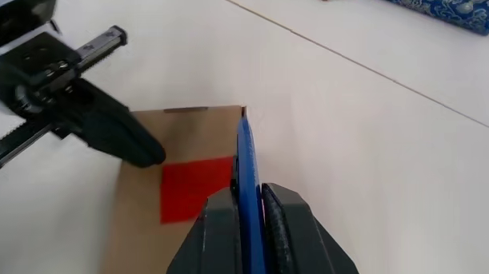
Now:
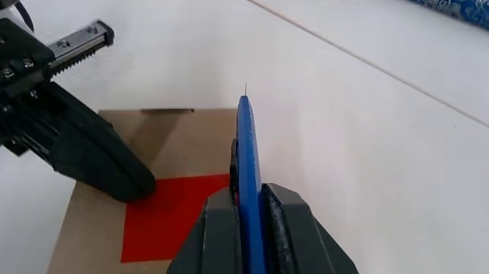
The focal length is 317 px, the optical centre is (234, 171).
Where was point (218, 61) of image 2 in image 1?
[219, 63]
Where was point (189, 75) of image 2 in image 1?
[195, 77]
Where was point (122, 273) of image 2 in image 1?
[161, 232]
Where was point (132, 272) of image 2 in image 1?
[169, 230]
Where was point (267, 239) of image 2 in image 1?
on the gripper
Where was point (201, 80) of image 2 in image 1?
[206, 81]
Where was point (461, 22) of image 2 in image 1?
[431, 19]
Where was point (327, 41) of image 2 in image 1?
[315, 42]
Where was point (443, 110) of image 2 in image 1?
[416, 97]
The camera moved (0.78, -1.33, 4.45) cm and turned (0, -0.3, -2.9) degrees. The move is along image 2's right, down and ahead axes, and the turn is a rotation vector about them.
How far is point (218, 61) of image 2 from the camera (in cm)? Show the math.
Same point in image 1: (219, 63)
Lens distortion: small
With the camera's turn undone = (219, 63) rotated by (0, 0.3, 2.9) degrees = (226, 62)
Disparity in x = 226 - 218 = 8 px, too small to triangulate
Depth ≈ 31.8 cm
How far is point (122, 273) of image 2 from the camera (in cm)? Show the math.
Same point in image 1: (161, 232)
Lens distortion: small
With the camera's turn undone = (161, 232) rotated by (0, 0.3, 2.9) degrees = (160, 228)
Disparity in y = 228 - 273 = -45 px
Pixels from centre = 228 - 171 = 57 px
Depth = (focal length × move down - pixels from centre × move ahead) / disparity = (317 × (-1.33) - 57 × 4.45) / (-45) = (-421.61 - 253.65) / (-45) = -675.26 / (-45) = 15.0 cm
